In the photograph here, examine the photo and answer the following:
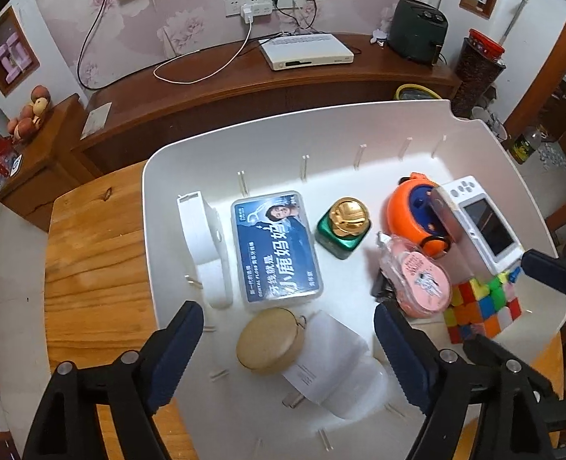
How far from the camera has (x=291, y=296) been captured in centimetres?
17.0

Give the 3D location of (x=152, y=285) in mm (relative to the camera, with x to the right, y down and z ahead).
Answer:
(-70, 29, 121)

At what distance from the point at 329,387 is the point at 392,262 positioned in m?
0.099

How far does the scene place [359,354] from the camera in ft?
0.490

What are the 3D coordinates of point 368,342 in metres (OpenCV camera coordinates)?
(0.070, 0.092, 0.185)

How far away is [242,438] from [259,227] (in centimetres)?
16.7

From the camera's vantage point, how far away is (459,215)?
0.159m

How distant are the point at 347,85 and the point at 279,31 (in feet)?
1.405

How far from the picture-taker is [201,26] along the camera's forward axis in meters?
0.767

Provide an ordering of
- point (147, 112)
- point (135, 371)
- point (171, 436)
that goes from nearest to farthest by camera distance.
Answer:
1. point (135, 371)
2. point (171, 436)
3. point (147, 112)

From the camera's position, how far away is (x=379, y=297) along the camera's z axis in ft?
0.640

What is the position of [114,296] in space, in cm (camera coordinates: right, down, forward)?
(-16.4, 6.3, 20.0)

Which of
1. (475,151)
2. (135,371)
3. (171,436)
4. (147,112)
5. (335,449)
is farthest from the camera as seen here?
(147,112)

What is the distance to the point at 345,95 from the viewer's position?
2.872 feet

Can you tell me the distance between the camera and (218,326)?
190mm

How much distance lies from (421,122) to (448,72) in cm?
112.0

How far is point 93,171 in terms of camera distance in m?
0.832

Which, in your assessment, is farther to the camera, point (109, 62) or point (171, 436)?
point (109, 62)

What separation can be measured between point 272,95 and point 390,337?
2.935 feet

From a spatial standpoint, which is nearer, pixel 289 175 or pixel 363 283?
pixel 363 283

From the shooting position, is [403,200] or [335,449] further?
[403,200]

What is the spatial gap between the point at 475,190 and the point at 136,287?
31.8 centimetres

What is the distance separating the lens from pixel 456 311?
169mm
